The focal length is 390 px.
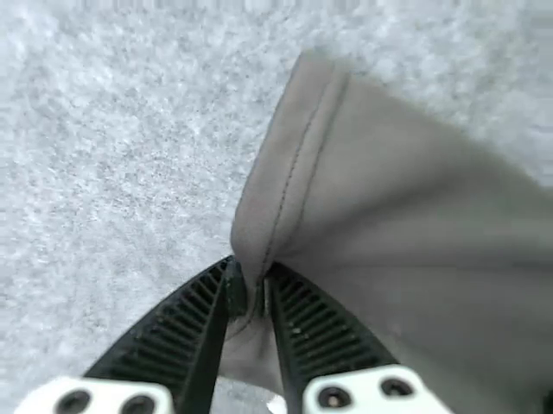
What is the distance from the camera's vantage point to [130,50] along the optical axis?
13.5 centimetres

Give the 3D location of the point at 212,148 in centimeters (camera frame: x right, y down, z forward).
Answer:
(-2.1, -2.0, 15.0)

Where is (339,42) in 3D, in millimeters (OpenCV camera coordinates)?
(25, -55, 137)

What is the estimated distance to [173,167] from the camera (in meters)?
0.153

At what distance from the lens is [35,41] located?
0.441ft

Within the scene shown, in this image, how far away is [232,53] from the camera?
137mm

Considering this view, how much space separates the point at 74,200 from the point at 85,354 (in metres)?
0.081

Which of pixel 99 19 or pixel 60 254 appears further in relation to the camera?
pixel 60 254

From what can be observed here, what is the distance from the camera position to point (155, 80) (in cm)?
13.9

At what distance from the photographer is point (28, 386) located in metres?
0.195

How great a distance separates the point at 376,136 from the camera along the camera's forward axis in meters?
0.137

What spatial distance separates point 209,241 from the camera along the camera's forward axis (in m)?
0.167

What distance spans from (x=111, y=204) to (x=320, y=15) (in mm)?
106

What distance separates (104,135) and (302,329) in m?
0.104

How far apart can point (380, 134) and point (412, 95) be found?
0.072 feet

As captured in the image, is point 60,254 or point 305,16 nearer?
point 305,16

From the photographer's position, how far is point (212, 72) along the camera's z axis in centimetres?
13.9

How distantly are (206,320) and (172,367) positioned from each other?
0.053ft

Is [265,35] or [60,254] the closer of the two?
[265,35]

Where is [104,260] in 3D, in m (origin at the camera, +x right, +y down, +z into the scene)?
(-0.069, 0.025, 0.169)
